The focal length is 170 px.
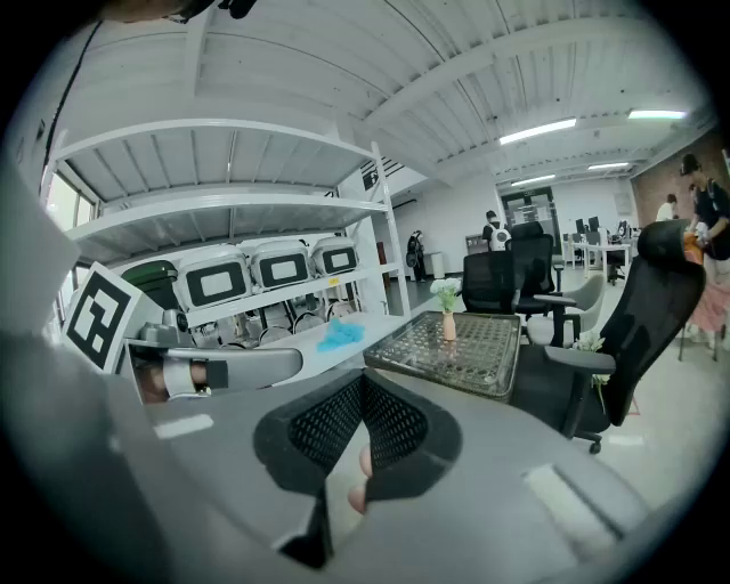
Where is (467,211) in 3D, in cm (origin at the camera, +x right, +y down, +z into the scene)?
(255.1, -189.1, 378.7)

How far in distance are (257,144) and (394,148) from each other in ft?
7.254

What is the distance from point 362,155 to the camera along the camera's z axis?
1056 mm

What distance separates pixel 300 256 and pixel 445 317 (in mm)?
772

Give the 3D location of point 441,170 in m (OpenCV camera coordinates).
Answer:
(1.590, -2.426, 3.036)

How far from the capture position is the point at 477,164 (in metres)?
2.993

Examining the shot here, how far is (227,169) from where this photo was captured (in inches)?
31.25

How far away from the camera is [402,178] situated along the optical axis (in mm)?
3686

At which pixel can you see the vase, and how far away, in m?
(447, 327), 0.725 m

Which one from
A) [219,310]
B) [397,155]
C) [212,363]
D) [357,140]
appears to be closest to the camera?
[212,363]

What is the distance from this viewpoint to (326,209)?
95.9 cm

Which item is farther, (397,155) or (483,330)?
(397,155)

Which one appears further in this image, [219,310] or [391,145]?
[391,145]

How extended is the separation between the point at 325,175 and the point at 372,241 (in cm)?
73.9

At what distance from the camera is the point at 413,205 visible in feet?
15.360

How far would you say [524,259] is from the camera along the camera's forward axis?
4.556ft

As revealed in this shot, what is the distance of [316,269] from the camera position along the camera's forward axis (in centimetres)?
104.9

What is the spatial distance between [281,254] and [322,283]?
25.8cm
